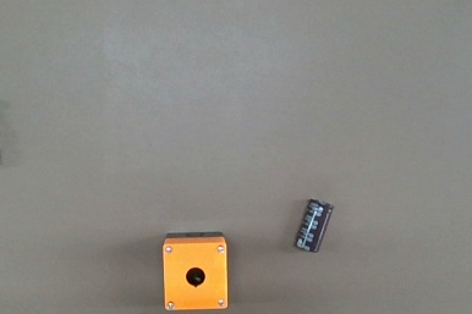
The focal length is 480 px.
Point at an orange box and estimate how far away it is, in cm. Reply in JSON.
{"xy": [195, 255], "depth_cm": 53.8}
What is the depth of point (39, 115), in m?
0.574
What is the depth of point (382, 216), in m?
0.601
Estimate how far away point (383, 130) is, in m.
0.587
